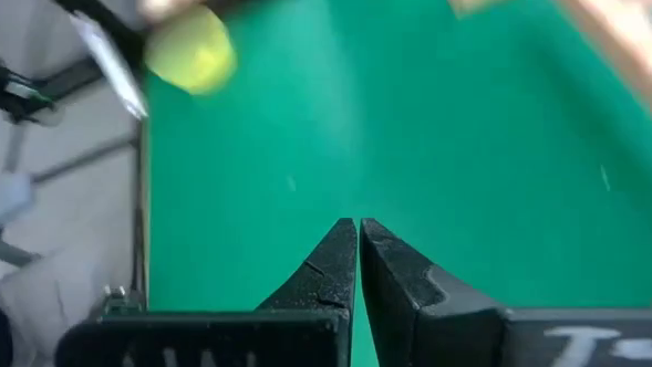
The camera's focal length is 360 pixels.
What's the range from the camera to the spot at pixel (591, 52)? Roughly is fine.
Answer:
36 cm
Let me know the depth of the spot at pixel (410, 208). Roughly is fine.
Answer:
36 cm
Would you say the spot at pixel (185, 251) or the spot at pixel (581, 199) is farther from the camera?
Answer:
the spot at pixel (185, 251)
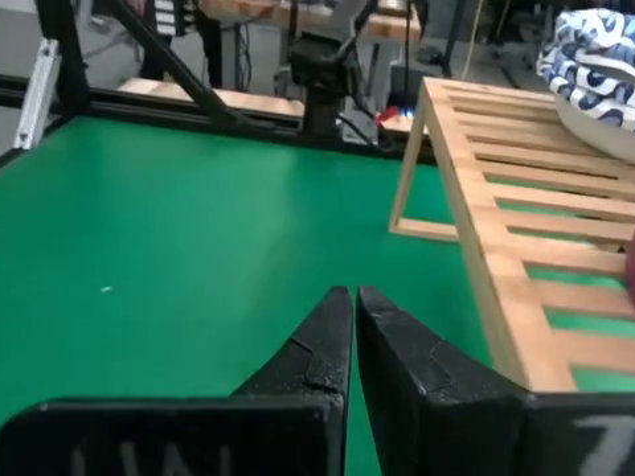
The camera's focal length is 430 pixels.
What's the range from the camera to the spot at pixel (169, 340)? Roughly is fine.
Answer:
34 cm
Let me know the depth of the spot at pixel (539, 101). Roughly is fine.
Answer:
38 cm
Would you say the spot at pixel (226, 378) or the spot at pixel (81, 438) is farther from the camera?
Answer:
the spot at pixel (226, 378)
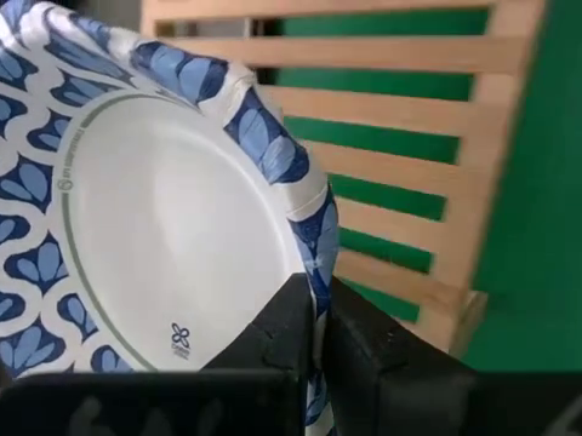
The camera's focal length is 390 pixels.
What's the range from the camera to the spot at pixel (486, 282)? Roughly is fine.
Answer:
34 cm
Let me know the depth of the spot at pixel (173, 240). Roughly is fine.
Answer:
14 cm
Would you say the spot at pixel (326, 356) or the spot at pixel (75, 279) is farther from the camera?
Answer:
the spot at pixel (75, 279)
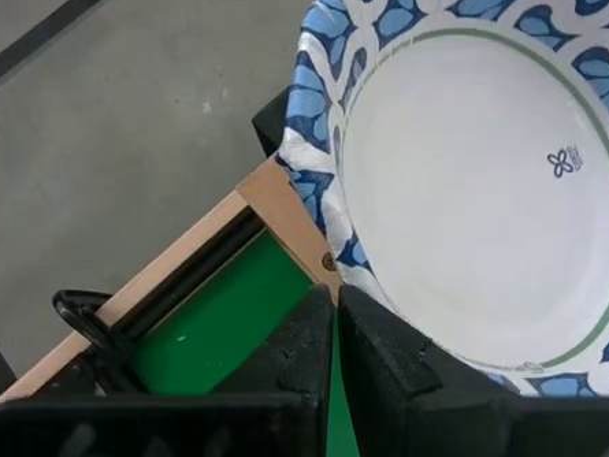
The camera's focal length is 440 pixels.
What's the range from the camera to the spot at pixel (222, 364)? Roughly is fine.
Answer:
36 cm
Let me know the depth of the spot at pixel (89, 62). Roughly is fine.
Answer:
136 cm
